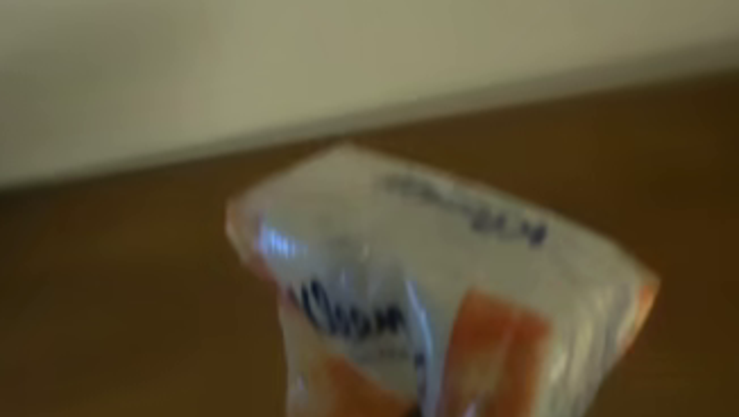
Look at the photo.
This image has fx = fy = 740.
**Can you estimate how far the surface at x=214, y=361 is from the surface at x=119, y=150? Roughly is fine.**
~0.09 meters.

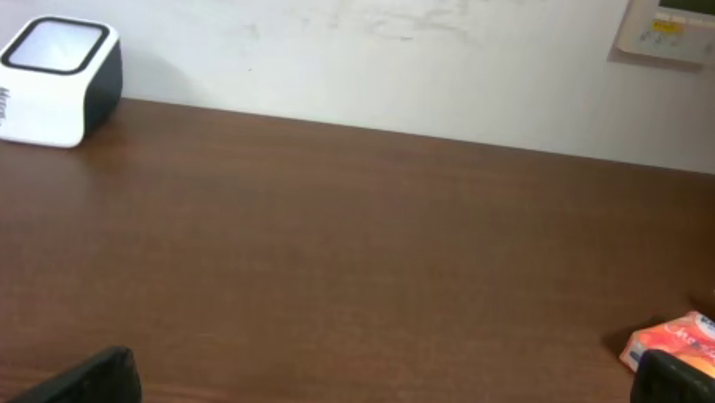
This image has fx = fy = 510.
**Can you estimate how far the surface at x=597, y=224 is from the surface at x=80, y=153? Roughly is fine.**
~0.51 meters.

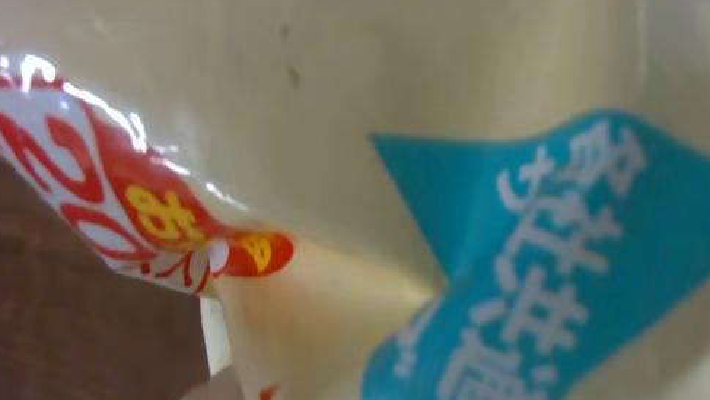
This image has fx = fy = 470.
**Can you estimate how far the surface at x=2, y=377 is from the surface at x=16, y=260? Roughly is fine.**
~0.09 meters.

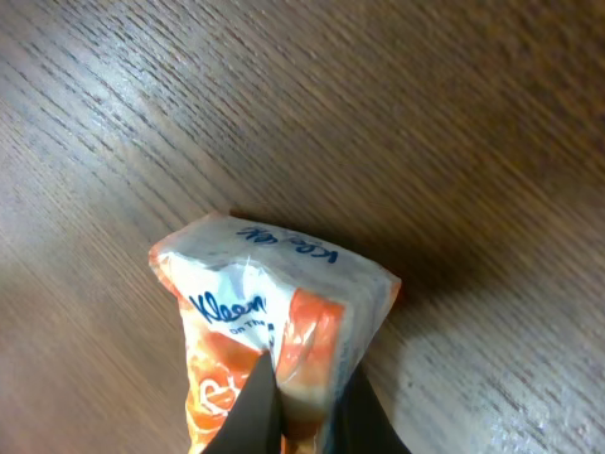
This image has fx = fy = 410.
**Can you estimate how far the surface at x=448, y=186 is from the surface at x=61, y=429? Roughly is fine.**
~0.22 meters.

